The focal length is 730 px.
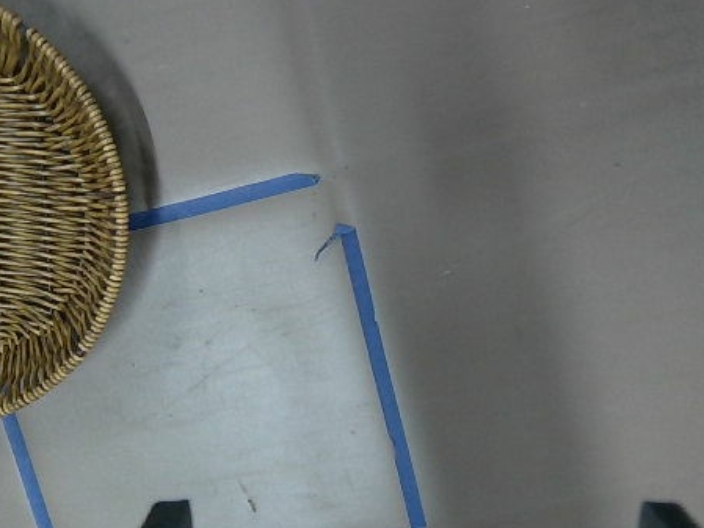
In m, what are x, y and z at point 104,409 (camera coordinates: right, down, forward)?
(-0.155, 0.091, 0.455)

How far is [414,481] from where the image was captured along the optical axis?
0.454 metres

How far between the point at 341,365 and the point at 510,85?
0.627ft

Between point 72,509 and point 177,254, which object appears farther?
point 72,509

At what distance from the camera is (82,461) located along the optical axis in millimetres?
461

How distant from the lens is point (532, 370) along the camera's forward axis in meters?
0.441

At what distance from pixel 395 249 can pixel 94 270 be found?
174 millimetres

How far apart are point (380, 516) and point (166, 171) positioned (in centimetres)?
25.0

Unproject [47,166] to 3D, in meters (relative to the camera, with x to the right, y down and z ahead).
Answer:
(-0.176, -0.056, 0.424)

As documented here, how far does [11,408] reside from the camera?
416 millimetres

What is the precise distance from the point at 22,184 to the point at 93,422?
152 millimetres

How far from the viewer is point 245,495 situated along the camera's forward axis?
1.508 ft

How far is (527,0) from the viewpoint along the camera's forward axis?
407mm

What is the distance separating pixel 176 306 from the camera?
44.3cm

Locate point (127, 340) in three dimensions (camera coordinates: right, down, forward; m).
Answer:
(-0.137, 0.047, 0.447)

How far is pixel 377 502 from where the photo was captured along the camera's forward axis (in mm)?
457

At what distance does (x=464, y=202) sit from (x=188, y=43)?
0.182 meters

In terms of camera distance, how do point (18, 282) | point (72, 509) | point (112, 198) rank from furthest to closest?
point (72, 509), point (18, 282), point (112, 198)

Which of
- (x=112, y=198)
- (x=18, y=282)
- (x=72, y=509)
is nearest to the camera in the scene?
(x=112, y=198)

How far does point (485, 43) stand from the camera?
0.412 metres

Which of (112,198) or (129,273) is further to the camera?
(129,273)

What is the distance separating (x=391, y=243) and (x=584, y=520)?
21.3cm
